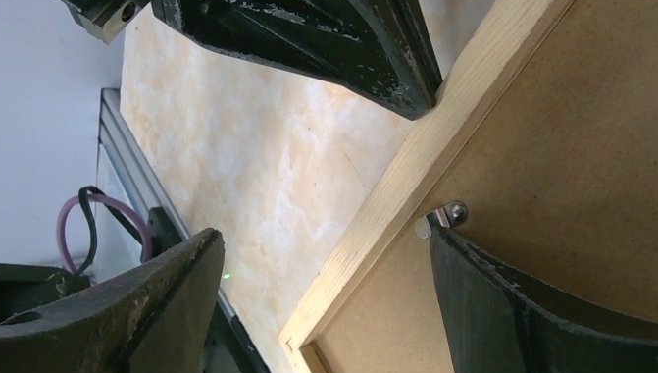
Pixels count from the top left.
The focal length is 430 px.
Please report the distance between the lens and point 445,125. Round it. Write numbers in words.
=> Five inches.
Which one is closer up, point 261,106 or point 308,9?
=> Point 308,9.
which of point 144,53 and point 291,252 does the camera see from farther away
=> Point 144,53.
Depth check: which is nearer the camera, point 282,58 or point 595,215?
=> Point 595,215.
